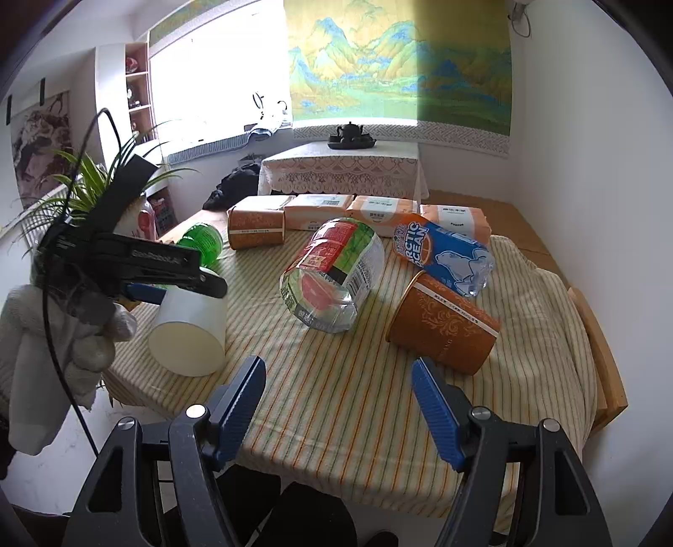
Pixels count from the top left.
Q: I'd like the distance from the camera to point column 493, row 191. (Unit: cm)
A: Close to 147.3 centimetres.
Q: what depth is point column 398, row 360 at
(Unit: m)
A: 0.234 metres or so.
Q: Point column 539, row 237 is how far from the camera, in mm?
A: Looks like 1071 millimetres.
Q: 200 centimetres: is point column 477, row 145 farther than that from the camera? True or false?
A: false
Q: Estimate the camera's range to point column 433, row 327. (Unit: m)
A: About 0.197 metres from the camera.
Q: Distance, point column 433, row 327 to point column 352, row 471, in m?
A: Somewhere around 0.127 metres.
